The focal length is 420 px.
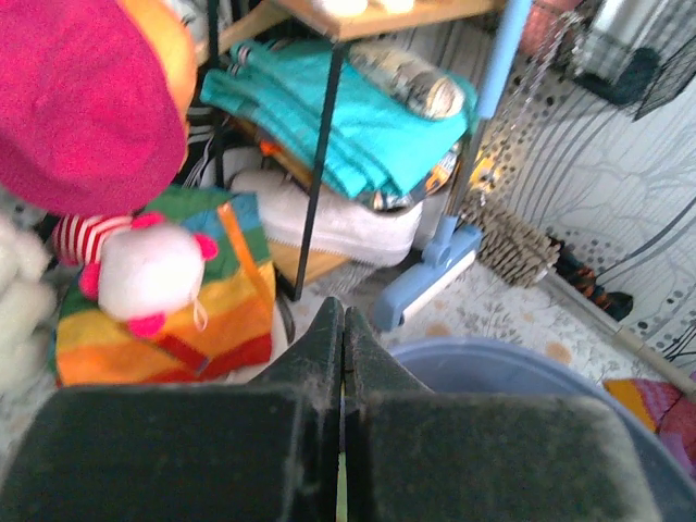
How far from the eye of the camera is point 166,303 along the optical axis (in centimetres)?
46.9

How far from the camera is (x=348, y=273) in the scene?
0.651 m

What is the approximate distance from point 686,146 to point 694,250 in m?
0.157

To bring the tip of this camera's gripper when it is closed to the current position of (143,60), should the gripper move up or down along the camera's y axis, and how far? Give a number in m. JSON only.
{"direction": "up", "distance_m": 0.193}

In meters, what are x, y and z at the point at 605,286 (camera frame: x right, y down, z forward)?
(0.465, 0.034, 0.755)

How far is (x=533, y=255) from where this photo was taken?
26.56 inches

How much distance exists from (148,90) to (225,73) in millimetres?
155

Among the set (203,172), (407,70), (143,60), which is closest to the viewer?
(143,60)

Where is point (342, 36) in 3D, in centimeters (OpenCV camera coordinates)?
(-0.5, -18.3, 33.1)

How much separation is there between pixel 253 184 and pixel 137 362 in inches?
11.37

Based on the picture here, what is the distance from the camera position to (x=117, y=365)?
0.443 meters

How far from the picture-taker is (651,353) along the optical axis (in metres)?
0.625

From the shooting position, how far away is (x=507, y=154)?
31.84 inches

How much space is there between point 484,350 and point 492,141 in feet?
2.078

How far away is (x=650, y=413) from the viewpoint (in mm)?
578

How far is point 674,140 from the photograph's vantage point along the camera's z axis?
1.938 ft

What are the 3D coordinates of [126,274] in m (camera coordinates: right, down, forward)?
(-0.234, 0.007, 0.443)

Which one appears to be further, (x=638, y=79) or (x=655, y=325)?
(x=655, y=325)

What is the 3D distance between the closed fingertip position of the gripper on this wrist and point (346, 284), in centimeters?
48.7

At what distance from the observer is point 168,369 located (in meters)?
0.451

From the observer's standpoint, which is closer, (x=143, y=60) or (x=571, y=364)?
(x=143, y=60)

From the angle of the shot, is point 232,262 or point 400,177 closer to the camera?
point 400,177

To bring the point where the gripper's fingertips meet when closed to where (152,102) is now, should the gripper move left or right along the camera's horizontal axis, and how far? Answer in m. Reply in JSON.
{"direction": "left", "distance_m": 0.173}

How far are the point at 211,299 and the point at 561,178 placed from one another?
0.623 m

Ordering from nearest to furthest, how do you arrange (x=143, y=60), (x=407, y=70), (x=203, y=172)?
1. (x=143, y=60)
2. (x=407, y=70)
3. (x=203, y=172)

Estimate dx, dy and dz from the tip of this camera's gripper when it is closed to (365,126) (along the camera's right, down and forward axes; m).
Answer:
(0.020, -0.161, 0.284)

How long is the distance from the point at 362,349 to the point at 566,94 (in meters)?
0.743
